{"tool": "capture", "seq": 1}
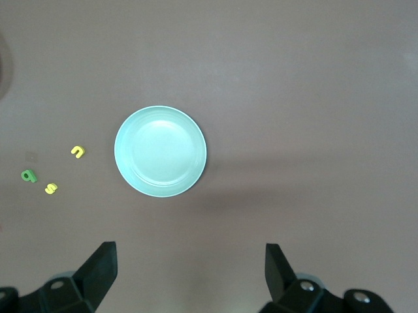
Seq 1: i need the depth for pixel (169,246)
60.2 cm.
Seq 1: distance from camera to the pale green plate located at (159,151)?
56.1 cm.
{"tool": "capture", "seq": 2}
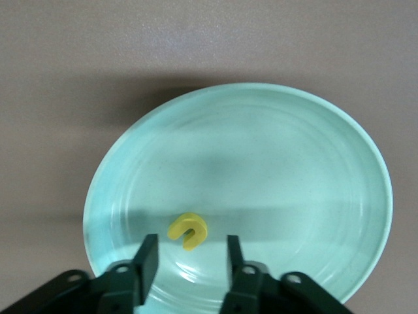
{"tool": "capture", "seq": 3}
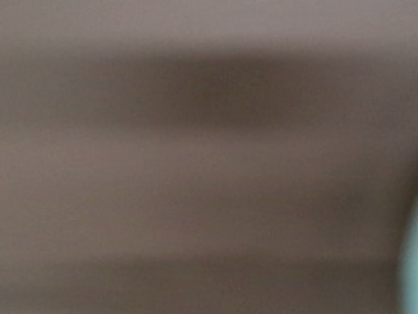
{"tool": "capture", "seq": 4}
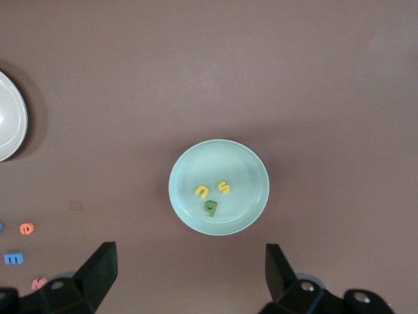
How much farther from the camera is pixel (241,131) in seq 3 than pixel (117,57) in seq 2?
8.1 cm.
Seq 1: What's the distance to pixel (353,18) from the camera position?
50.5 cm.
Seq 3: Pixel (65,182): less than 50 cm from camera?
Yep.
